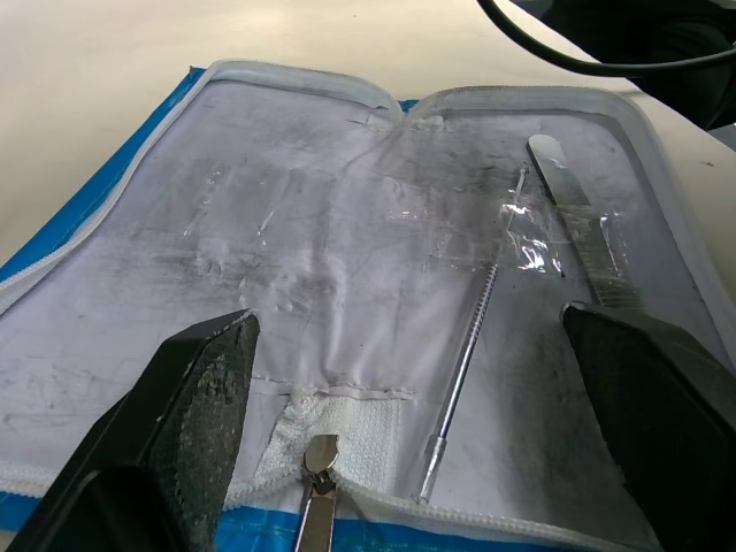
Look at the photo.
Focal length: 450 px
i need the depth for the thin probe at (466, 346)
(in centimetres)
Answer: 9.9
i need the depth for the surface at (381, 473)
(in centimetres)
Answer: 8.0
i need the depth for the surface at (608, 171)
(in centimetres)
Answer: 14.7
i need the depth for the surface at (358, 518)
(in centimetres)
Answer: 7.6
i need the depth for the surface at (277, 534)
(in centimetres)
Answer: 7.4
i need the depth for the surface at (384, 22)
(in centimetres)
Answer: 27.5
